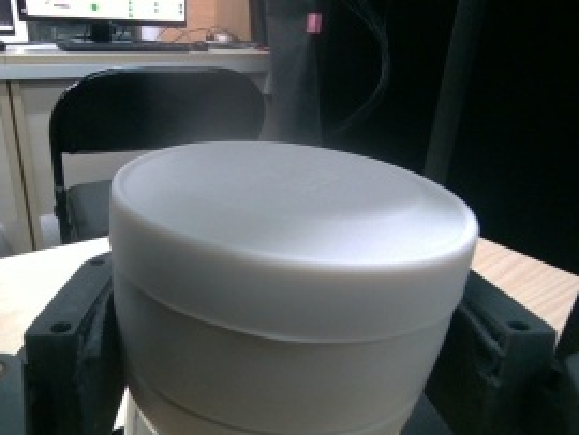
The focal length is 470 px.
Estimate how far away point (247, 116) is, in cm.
110.0
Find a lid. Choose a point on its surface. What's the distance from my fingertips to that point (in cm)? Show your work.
Where the fingertips would meet: at (264, 284), depth: about 11.4 cm
Lid: at (294, 273), depth: about 5.7 cm
Forward = object depth - fingertip depth = 5.7 - 11.4 = -5.7 cm
Right of the fingertips: about -0.1 cm
Down from the fingertips: about -0.5 cm
Total distance = sqrt(forward^2 + right^2 + down^2) = sqrt((-5.7)^2 + (-0.1)^2 + (-0.5)^2) = 5.7 cm
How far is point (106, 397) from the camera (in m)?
0.080
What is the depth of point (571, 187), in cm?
109.6
